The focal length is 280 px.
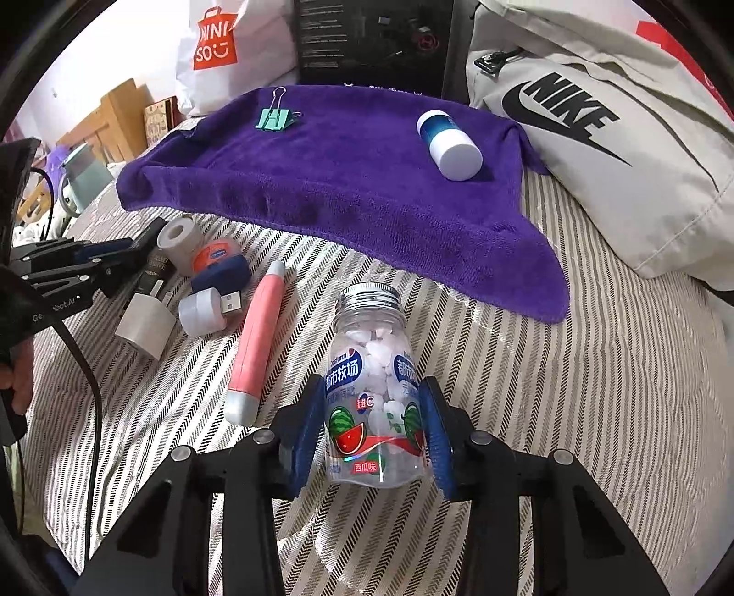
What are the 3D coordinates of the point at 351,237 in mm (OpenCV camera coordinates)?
(-12, -43, 157)

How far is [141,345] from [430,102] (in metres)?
0.322

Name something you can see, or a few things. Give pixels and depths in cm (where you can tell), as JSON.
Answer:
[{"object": "pink tube", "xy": [259, 349], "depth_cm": 12.0}, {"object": "white USB light", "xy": [207, 310], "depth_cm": 12.3}, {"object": "black cable", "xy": [87, 367]}]

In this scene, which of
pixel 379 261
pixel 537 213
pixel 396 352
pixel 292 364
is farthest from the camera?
pixel 537 213

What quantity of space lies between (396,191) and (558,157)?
15.8 centimetres

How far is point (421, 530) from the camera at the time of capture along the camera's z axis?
0.300 ft

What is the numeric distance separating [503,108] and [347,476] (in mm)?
324

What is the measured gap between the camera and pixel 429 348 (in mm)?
135

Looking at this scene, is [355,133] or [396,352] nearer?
[396,352]

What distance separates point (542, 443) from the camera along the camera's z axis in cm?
10.9

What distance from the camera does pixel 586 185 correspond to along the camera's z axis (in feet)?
0.561

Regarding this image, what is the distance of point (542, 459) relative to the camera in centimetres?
6.6

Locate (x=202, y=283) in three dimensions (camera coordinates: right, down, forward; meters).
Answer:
(-0.093, -0.016, 0.134)

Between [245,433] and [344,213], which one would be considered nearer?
[245,433]

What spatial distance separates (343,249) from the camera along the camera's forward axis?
0.540 ft

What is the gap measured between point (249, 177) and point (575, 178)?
0.257 m

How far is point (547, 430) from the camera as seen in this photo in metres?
0.112

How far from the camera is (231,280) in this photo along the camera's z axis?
5.50 inches
